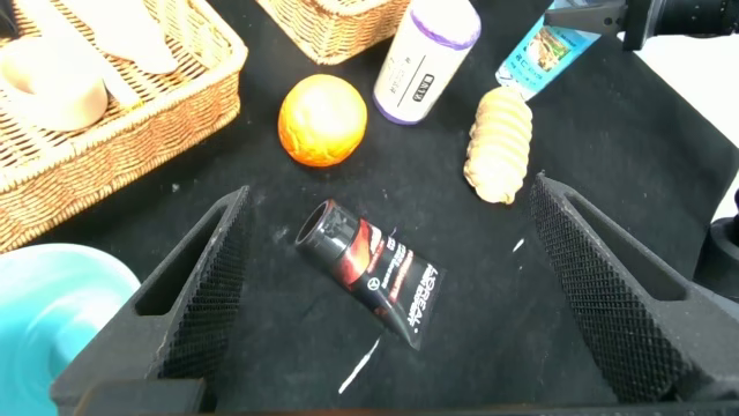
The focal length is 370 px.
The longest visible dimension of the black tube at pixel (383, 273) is 12.9 cm.
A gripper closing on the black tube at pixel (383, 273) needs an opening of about 5.5 cm.
